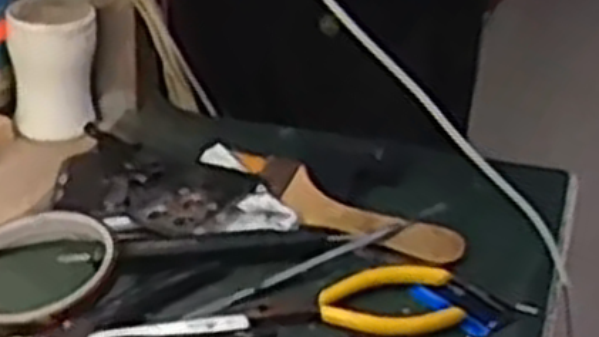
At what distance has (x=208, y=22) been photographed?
96.3 centimetres

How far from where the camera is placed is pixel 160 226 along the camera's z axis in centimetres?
62.7

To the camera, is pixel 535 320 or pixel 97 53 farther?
pixel 97 53

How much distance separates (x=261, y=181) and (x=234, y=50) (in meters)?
0.341

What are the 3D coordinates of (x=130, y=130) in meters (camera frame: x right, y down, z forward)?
(-0.111, -0.026, 0.751)

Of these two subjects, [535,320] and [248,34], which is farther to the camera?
[248,34]

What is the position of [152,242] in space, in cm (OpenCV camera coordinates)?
(-7.9, 4.0, 61.5)

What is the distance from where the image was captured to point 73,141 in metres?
0.719

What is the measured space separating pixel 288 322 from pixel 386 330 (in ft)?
0.161

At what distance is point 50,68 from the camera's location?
2.354 feet

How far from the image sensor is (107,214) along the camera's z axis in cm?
64.5

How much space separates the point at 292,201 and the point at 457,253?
10.2 cm

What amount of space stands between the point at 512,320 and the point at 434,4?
0.555 metres

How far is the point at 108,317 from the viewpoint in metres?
0.561

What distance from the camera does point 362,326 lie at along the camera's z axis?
55.8 cm

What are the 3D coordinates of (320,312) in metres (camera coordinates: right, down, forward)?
(0.011, 0.073, 0.569)

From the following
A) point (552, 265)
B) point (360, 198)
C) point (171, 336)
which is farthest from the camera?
point (360, 198)

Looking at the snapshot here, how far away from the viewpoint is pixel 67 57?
28.19 inches

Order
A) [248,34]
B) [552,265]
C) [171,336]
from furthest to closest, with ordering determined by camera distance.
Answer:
[248,34]
[552,265]
[171,336]

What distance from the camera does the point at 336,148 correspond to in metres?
0.720

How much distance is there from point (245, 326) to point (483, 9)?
61.1 cm

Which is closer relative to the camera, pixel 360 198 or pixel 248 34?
pixel 360 198
